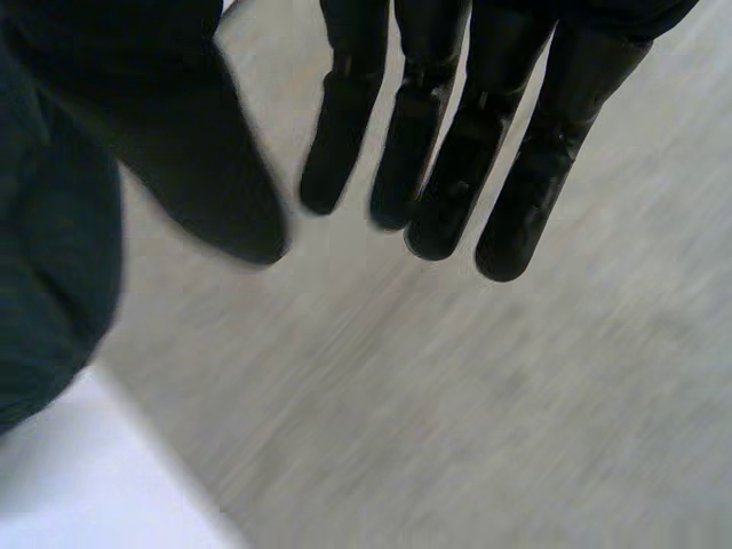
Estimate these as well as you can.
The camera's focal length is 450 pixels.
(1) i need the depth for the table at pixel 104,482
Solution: 50.6 centimeters.
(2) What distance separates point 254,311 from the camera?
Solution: 66.1 centimeters.
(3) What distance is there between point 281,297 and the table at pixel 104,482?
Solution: 30.5 centimeters.
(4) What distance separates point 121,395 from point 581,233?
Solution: 69.5 centimeters.
